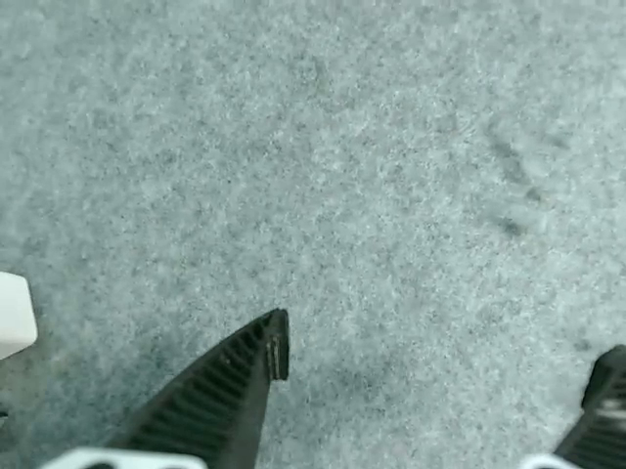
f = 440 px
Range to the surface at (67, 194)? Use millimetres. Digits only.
184
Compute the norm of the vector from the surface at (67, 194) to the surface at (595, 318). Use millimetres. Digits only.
223
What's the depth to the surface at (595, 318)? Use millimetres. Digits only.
181
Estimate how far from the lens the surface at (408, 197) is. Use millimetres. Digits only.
188
